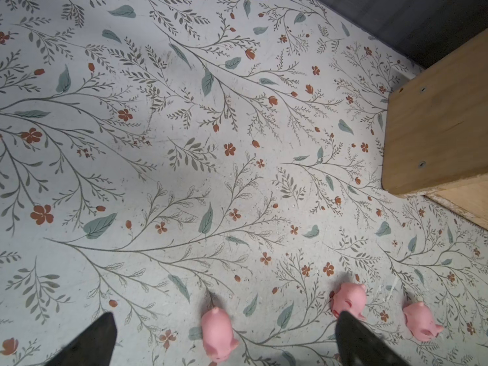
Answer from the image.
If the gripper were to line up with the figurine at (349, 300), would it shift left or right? right
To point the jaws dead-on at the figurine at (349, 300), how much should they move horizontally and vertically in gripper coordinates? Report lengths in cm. 15.0 right / 13.4 down
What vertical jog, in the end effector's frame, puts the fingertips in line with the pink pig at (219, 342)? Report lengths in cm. 12.3 down
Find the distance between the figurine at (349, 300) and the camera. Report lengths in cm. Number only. 26.6
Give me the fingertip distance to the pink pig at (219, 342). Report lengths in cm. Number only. 14.1
